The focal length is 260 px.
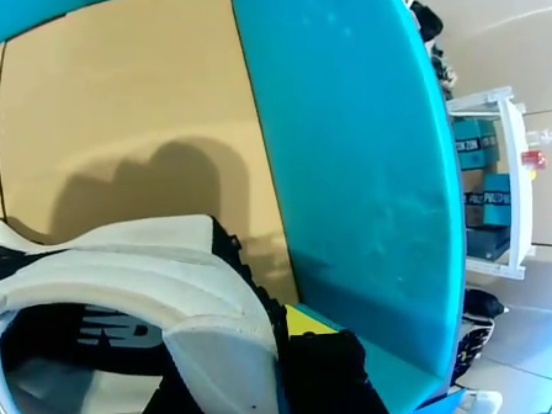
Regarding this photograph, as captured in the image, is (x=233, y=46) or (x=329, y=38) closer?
(x=329, y=38)

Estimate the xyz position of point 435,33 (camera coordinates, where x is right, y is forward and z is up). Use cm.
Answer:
(87.5, 97.5, 94.2)

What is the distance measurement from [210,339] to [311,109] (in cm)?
11.7

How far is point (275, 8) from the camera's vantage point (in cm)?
12.7

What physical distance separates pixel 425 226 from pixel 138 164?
16.6 cm

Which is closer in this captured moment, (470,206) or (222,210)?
(222,210)

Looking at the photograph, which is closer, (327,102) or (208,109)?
(327,102)

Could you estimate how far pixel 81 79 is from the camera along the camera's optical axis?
0.429ft

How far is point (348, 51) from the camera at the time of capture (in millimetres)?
94

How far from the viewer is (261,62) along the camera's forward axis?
161 mm

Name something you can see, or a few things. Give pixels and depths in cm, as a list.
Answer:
- white shoe (127, 281): 6.5 cm

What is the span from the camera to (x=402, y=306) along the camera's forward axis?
103 mm

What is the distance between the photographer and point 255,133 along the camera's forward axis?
0.19 m

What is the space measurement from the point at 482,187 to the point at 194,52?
4.117 feet

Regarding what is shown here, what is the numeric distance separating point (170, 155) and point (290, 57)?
9.9 centimetres

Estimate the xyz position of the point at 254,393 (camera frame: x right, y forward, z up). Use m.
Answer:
(-0.006, 0.059, -0.053)

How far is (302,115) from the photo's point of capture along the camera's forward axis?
0.456 feet

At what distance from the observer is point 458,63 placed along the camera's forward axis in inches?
54.82
